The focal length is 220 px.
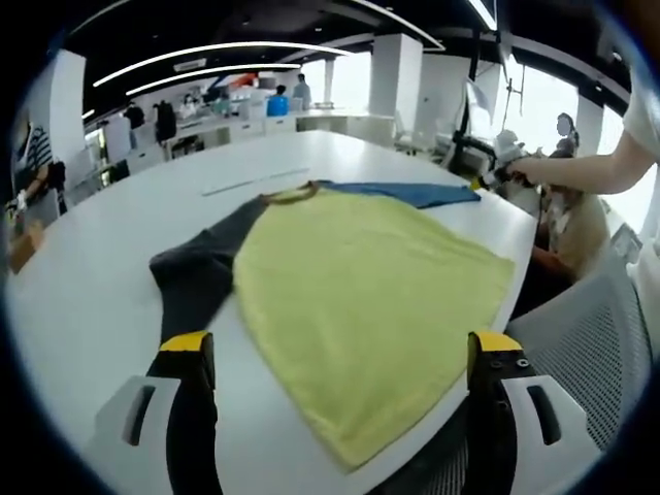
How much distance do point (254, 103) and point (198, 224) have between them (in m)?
2.313

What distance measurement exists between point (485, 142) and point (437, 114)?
400.9 centimetres

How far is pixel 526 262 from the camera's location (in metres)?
0.297

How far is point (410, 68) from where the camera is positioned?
2982 millimetres

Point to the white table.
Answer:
(93,278)

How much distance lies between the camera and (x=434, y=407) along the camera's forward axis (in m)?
0.138

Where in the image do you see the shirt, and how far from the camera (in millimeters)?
(361, 299), 237 millimeters

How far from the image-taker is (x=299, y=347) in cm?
18.9

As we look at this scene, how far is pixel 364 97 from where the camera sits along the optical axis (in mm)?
4143

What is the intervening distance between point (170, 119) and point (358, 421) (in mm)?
2500

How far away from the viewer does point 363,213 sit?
0.383 meters

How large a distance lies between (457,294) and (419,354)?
104 mm

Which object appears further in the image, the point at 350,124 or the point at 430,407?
the point at 350,124

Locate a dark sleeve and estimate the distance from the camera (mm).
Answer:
[197, 273], 223 mm

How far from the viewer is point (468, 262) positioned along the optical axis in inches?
11.48

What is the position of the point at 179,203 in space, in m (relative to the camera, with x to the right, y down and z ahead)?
(-0.371, -0.094, 0.406)

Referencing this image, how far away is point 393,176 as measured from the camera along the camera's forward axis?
0.572 metres

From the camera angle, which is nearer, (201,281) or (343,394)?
(343,394)

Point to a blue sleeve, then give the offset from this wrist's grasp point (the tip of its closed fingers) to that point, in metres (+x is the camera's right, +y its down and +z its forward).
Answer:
(411,192), offset (0.172, -0.169, 0.350)

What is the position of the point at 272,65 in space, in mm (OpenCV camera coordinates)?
(-1860, -5036, 4422)

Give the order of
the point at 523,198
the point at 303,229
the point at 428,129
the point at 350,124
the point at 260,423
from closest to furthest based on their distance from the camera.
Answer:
the point at 260,423
the point at 303,229
the point at 523,198
the point at 350,124
the point at 428,129
